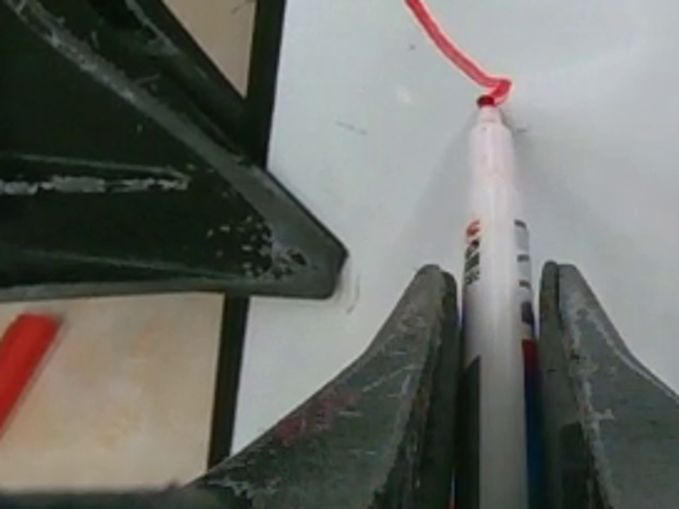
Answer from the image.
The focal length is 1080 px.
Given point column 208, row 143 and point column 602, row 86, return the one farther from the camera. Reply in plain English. Point column 208, row 143.
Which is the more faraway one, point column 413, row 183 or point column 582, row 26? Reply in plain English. Point column 413, row 183 is deeper.
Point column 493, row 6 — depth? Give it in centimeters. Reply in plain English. Approximately 18.3 cm.
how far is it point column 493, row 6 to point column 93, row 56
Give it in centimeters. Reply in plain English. That's roughly 7.6 cm.
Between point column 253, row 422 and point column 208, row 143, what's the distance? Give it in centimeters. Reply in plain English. Straight line: 7.6 cm.
